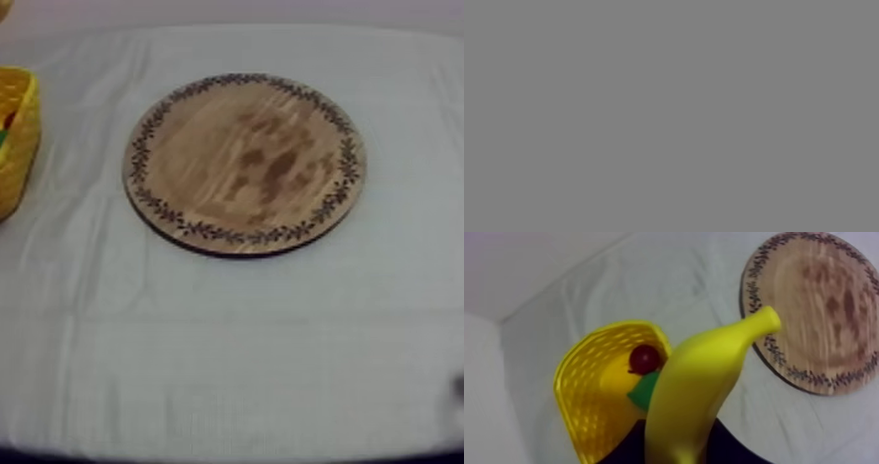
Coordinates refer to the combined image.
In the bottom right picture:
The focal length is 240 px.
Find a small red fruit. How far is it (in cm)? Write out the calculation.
Pixel: (645, 358)
Edge pixels: (629, 359), (662, 361)
Size in the image = √((662 − 629)² + (361 − 359)²) = 33 px
Actual size ≈ 5.6 cm
Distance = focal length × actual size ÷ size in the image = 240 × 5.6 ÷ 33 = 40.7 cm
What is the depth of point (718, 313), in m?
0.412
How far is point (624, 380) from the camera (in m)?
0.414
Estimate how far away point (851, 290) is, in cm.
35.1
